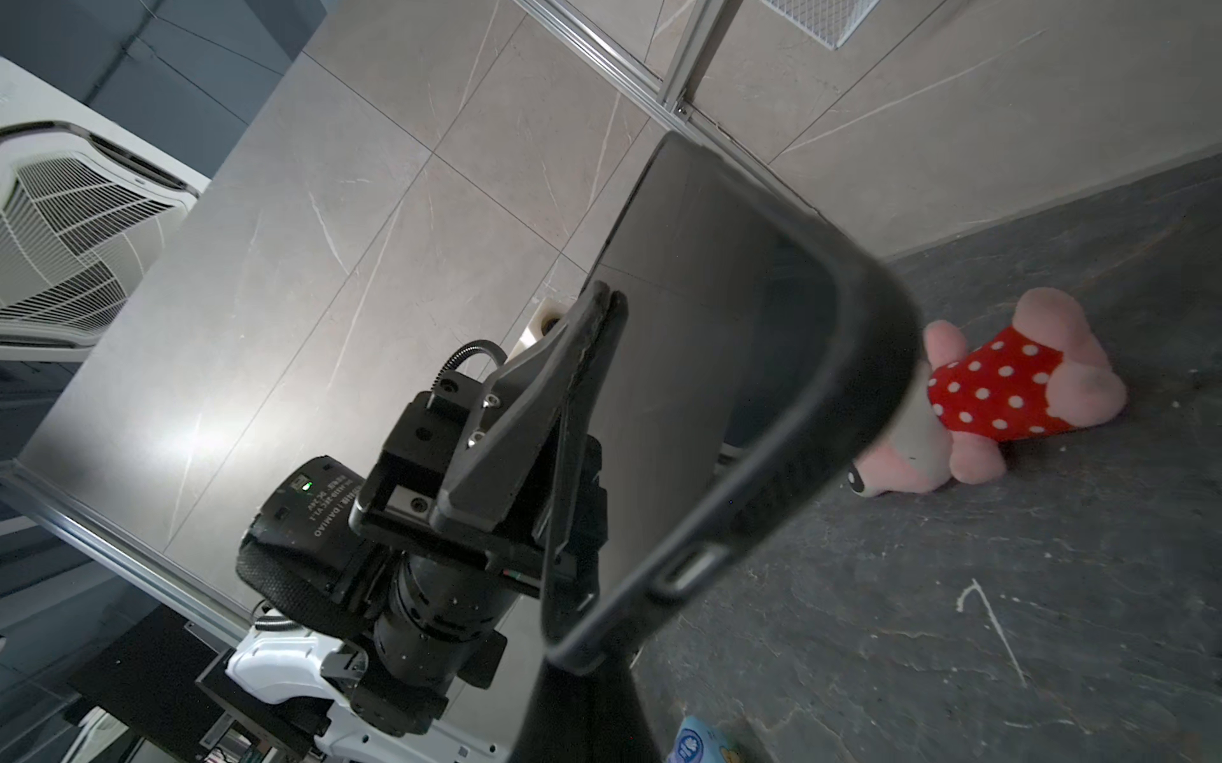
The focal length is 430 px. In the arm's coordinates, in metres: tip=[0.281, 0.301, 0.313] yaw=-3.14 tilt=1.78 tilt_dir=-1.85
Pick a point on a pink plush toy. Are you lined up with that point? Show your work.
Pink plush toy: at (1037, 385)
Going straight down, the gripper lands: below the image
Offset right in the image ≈ 0.208 m
Offset up in the image ≈ 0.209 m
Image right, in the arm's axes = (cos(yaw), sin(yaw)) = (cos(-3.14), sin(-3.14)) = (-1.000, -0.002)
Image up, in the arm's axes = (-sin(yaw), cos(yaw)) = (0.002, -1.000)
Move = offset right * image right + offset up * image up = 0.208 * (-1.000, -0.002) + 0.209 * (0.002, -1.000) = (-0.208, -0.209) m
Goal = tip + move = (0.281, 0.301) + (-0.208, -0.209) = (0.073, 0.092) m
Length of the move = sqrt((-0.208)^2 + (-0.209)^2) = 0.295 m
Lined up (within 0.02 m)? 0.295 >= 0.02, so no
